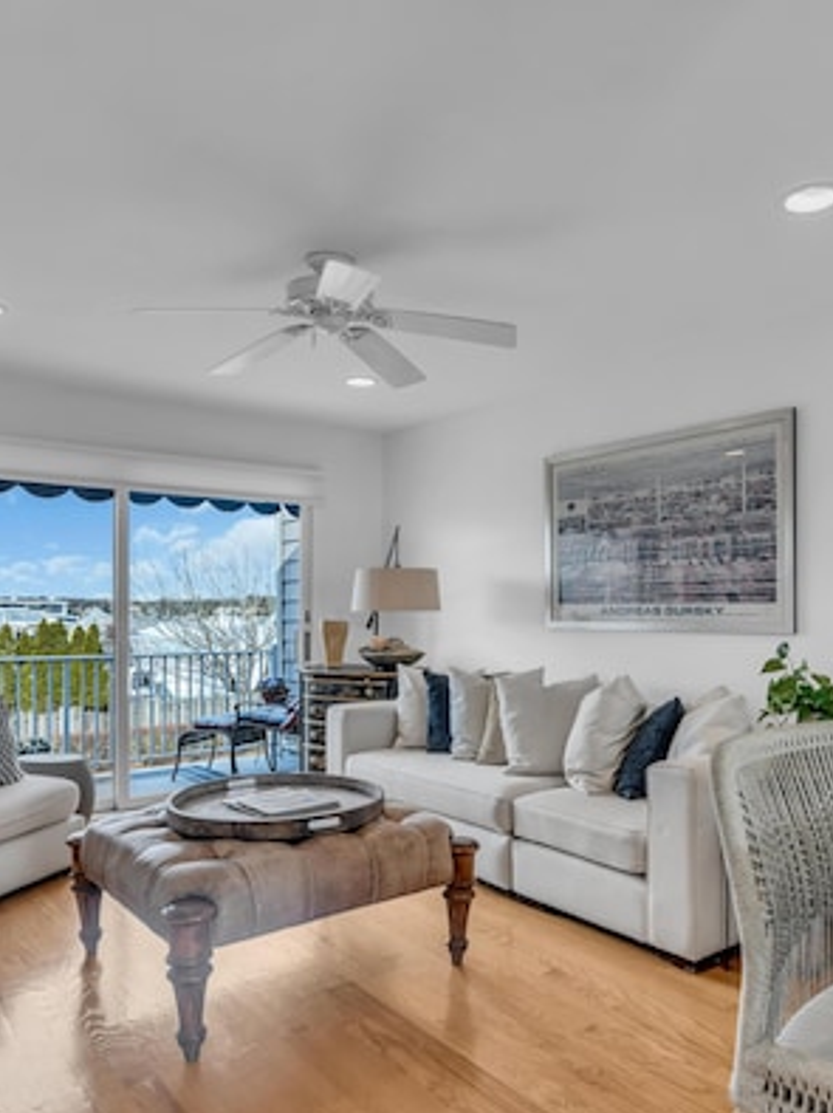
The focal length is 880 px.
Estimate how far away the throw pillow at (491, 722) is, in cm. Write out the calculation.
Endpoints: (490, 676), (490, 765)
Physical size ≈ 41.6 cm
Size in the image = 765 - 676 = 89 px
Depth = focal length · physical size / size in the image = 880 · 41.6 / 89 = 411.3 cm
